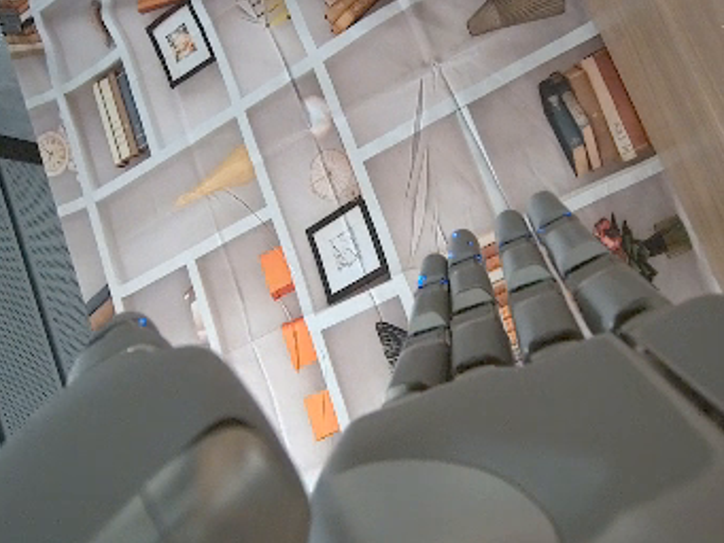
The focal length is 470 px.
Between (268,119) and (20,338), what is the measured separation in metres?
1.15

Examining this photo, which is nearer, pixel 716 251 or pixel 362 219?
pixel 716 251

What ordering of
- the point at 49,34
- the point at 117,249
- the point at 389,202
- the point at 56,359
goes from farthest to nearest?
1. the point at 56,359
2. the point at 49,34
3. the point at 117,249
4. the point at 389,202

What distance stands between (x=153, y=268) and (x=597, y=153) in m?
0.66

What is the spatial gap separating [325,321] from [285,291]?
0.240 feet

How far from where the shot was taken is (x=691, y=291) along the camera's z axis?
1.648 feet

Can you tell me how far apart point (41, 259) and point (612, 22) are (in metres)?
1.67

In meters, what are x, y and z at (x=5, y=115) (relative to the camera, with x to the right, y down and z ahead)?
(-1.063, -0.437, 1.527)

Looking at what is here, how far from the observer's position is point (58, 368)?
1.49 metres

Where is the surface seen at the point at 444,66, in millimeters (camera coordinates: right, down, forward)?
(111, -247, 600)

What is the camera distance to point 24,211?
1.58 meters

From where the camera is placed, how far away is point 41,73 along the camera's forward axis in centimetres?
88.7

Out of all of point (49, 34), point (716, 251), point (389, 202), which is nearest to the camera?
point (716, 251)

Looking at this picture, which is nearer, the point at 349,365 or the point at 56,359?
the point at 349,365

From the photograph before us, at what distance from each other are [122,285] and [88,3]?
0.46 meters

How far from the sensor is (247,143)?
712mm

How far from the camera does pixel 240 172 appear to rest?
0.72m

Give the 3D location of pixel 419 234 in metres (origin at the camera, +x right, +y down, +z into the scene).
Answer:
(0.078, -0.045, 0.611)

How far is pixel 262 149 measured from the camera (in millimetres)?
702

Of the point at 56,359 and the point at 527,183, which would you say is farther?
the point at 56,359

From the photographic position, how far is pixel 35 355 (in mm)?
1440

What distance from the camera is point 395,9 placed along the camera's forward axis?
0.62 metres

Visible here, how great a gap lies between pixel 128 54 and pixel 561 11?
68.2 centimetres
